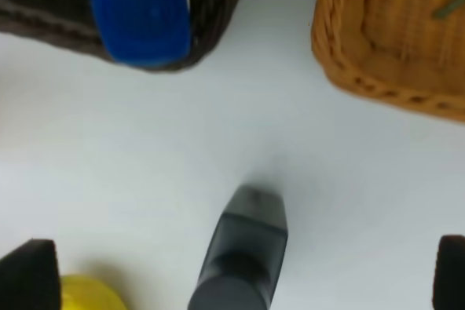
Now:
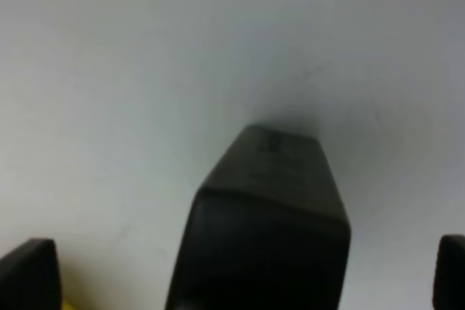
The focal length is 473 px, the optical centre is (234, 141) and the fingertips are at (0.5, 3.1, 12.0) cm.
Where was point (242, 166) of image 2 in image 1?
[239, 205]
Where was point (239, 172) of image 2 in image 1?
[238, 207]
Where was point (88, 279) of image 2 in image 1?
[126, 278]
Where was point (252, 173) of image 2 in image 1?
[246, 208]
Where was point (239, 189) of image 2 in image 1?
[239, 214]
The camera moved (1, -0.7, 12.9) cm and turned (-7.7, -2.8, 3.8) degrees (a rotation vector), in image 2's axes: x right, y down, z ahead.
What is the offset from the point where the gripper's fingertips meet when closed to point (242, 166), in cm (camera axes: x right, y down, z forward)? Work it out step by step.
In image 1: (239, 205)
Lens distortion: small
Corrected for the turn = (239, 205) rotated by (7.7, 2.8, -3.8) degrees = (264, 140)
Shift in y = 140 - 166 = -26 px
Pixels from centre = 140 - 141 = -1 px
Depth = (focal length · move down - pixels from centre · move ahead) / shift = (473 · (-0.7) - (-1) · 12.9) / (-26) = (-331.1 - (-12.9)) / (-26) = -318.2 / (-26) = 12.2 cm
Right of the camera = (x - centre x) · depth / focal length = (242 - 234) · 12.2 / 473 = 0.2 cm
Down from the camera = (y - centre y) · depth / focal length = (166 - 141) · 12.2 / 473 = 0.6 cm
From the fingertips = (right, down, depth) - fingertips = (0.2, 0.6, 12.2) - (0.5, 3.1, 12.0) = (-0.3, -2.5, 0.2) cm
Between the fingers? no
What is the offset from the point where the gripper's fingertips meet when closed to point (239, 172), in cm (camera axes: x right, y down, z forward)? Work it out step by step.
In image 1: (238, 207)
Lens distortion: small
Corrected for the turn = (238, 207) rotated by (7.7, 2.8, -3.8) degrees = (263, 142)
Shift in y = 142 - 172 = -30 px
Pixels from centre = 142 - 141 = 1 px
Depth = (focal length · move down - pixels from centre · move ahead) / shift = (473 · (-0.7) - 1 · 12.9) / (-30) = (-331.1 - 12.9) / (-30) = -344 / (-30) = 11.5 cm
Right of the camera = (x - centre x) · depth / focal length = (239 - 234) · 11.5 / 473 = 0.1 cm
Down from the camera = (y - centre y) · depth / focal length = (172 - 141) · 11.5 / 473 = 0.8 cm
From the fingertips = (right, down, depth) - fingertips = (0.1, 0.8, 11.5) - (0.5, 3.1, 12.0) = (-0.4, -2.3, -0.5) cm
Between the fingers? no
